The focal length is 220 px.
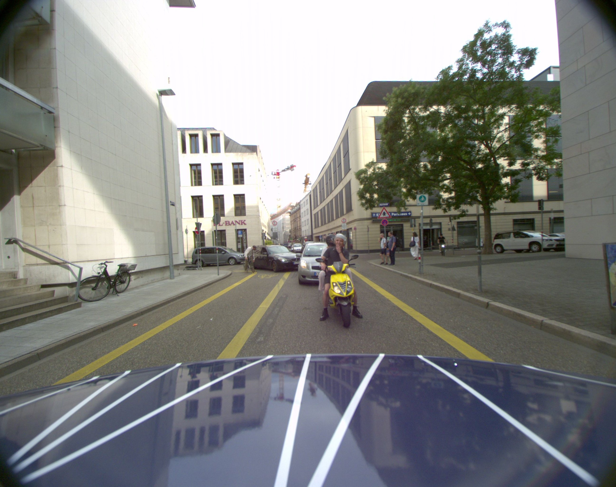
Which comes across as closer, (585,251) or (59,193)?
(59,193)

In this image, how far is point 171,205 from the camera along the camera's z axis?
10675 mm

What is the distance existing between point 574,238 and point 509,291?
6882mm

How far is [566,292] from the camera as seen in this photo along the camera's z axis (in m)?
5.11

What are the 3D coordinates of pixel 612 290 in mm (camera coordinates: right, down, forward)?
(3973, 581, 2839)

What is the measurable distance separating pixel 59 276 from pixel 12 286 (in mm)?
824

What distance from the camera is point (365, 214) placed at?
26.2 metres

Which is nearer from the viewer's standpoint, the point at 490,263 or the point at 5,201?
the point at 5,201

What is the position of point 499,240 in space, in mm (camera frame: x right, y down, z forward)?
(14952, -443, 16999)

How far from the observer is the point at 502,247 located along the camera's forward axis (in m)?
16.8

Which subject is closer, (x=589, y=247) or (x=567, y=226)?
(x=589, y=247)

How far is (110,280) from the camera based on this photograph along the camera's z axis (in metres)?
6.87

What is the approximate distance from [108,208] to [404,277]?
35.5 feet

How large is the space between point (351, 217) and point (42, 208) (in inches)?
1076

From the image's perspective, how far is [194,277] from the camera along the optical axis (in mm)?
11176

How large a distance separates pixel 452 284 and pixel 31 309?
10.9 m

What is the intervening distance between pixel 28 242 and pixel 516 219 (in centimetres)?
4101

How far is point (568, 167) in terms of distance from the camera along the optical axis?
911cm

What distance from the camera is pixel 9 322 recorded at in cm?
436

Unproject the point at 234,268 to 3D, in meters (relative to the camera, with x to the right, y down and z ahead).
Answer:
(-5.60, 1.67, 16.23)

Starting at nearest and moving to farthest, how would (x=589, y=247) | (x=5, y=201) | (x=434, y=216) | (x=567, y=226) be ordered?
(x=5, y=201) → (x=589, y=247) → (x=567, y=226) → (x=434, y=216)

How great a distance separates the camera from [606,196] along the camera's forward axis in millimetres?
7957

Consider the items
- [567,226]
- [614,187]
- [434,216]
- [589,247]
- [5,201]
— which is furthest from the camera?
[434,216]
